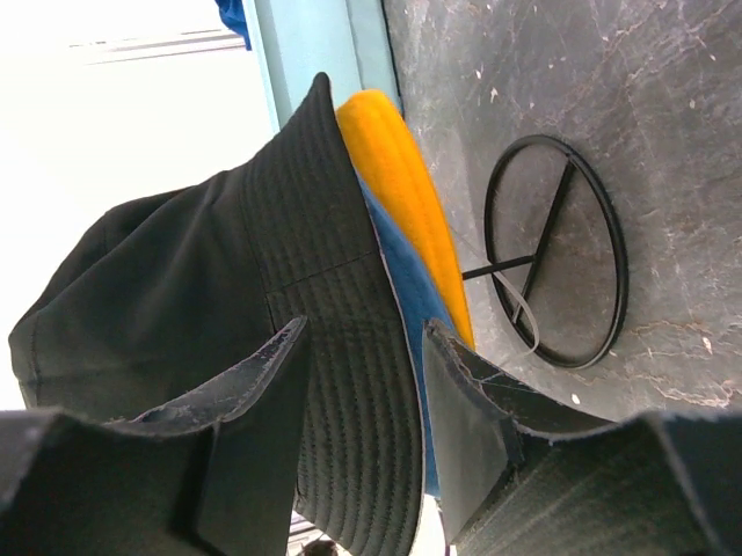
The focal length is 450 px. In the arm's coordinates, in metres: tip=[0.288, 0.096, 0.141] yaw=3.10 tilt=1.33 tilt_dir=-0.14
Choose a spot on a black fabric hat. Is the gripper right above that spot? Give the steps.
Black fabric hat: at (187, 277)
Going straight down, the gripper lands at: (701, 263)
Error right in the picture: about -0.057 m
Error up in the picture: about -0.016 m
Picture right, in the arm's axes = (cos(yaw), sin(yaw)) = (cos(3.10), sin(3.10)) = (-0.999, 0.042)
Picture up, in the arm's axes = (-sin(yaw), cos(yaw)) = (-0.042, -0.999)
Move = error right * picture right + error up * picture up = -0.057 * (-0.999, 0.042) + (-0.016) * (-0.042, -0.999) = (0.058, 0.014) m
Goal = tip + move = (0.288, 0.096) + (0.058, 0.014) = (0.346, 0.110) m
Length of the move = sqrt(0.058^2 + 0.014^2) = 0.060 m
Lined up (within 0.02 m)? 0.060 >= 0.02, so no
